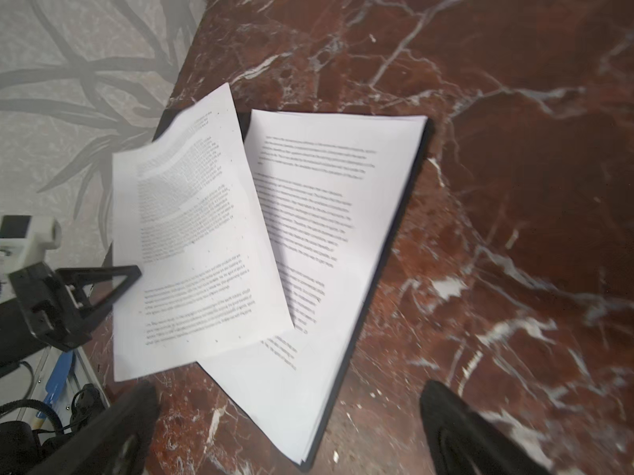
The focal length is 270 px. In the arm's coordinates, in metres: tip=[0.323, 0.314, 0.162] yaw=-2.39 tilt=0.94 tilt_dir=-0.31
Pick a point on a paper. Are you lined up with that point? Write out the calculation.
Paper: at (204, 304)
Spot straight below the gripper: (389, 358)
Offset right in the image ≈ -0.205 m
Offset up in the image ≈ 0.050 m
Image right, in the arm's axes = (cos(yaw), sin(yaw)) = (cos(-2.39), sin(-2.39)) = (-0.731, -0.683)
Image up, in the arm's axes = (-sin(yaw), cos(yaw)) = (0.683, -0.731)
Move = offset right × image right + offset up × image up = -0.205 × (-0.731, -0.683) + 0.050 × (0.683, -0.731) = (0.184, 0.103) m
Target = tip + move = (0.323, 0.314) + (0.184, 0.103) = (0.507, 0.417) m
Distance to move = √(0.184² + 0.103²) = 0.211 m
Lined up (within 0.02 m)? 0.211 ≥ 0.02, so no
